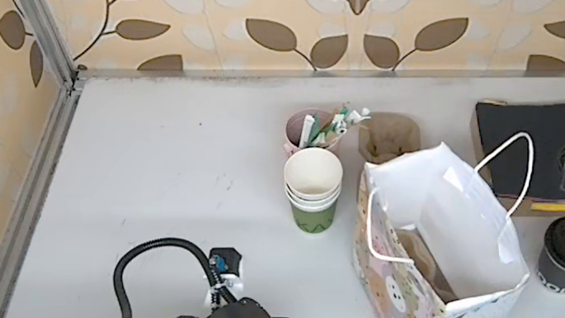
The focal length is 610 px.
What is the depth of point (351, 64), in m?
1.255
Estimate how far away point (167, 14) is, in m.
1.145
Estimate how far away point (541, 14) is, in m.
1.143
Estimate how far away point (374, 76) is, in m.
1.257
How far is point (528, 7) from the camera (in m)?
1.137
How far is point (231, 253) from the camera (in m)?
0.679
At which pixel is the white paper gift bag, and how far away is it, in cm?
(440, 270), 90.0 cm
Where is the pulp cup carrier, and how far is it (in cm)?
(418, 252), 91.8 cm
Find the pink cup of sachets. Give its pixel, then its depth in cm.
(304, 127), 90.0 cm
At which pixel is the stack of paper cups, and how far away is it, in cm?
(312, 180), 96.7 cm
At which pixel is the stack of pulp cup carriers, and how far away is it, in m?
(384, 135), 1.103 m
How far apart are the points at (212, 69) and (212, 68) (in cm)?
0.3
